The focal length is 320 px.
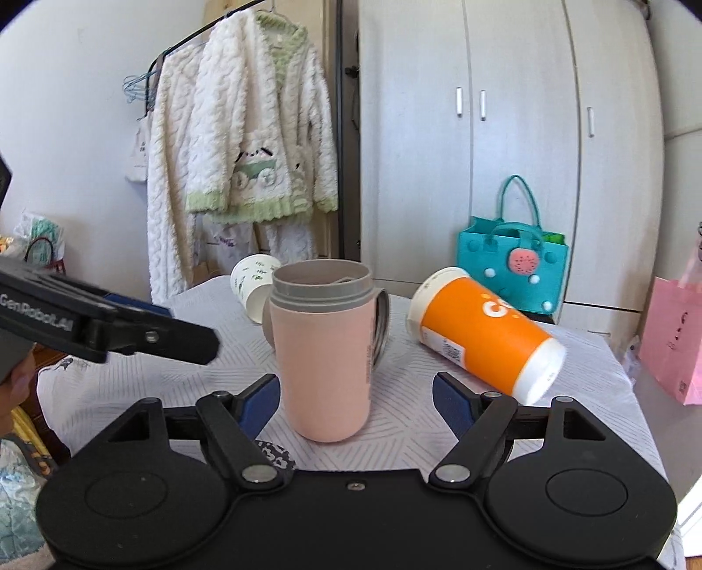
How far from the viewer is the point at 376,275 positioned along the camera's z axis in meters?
1.110

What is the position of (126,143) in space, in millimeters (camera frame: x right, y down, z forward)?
(-995, -714, 1036)

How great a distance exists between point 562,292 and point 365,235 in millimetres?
687

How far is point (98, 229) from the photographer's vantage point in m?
1.036

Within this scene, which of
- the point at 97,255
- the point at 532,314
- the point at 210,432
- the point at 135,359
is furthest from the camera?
the point at 97,255

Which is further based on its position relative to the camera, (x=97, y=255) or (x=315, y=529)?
(x=97, y=255)

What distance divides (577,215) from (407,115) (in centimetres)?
60.9

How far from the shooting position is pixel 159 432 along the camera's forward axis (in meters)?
0.065

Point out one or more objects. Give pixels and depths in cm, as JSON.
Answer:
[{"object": "orange paper cup", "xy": [483, 329], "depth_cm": 25.5}, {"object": "fluffy robe", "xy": [237, 149], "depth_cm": 69.1}]

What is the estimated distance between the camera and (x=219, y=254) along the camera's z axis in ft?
4.636

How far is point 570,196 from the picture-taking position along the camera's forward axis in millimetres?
800

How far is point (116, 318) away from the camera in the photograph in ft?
0.318

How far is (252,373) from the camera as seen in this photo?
0.944 ft

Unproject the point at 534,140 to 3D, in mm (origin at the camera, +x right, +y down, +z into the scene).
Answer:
(537, -500, 778)

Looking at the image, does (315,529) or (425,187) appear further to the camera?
(425,187)

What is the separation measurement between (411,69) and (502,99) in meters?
0.294

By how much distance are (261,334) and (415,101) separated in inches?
34.45

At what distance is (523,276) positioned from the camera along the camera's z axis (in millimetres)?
762
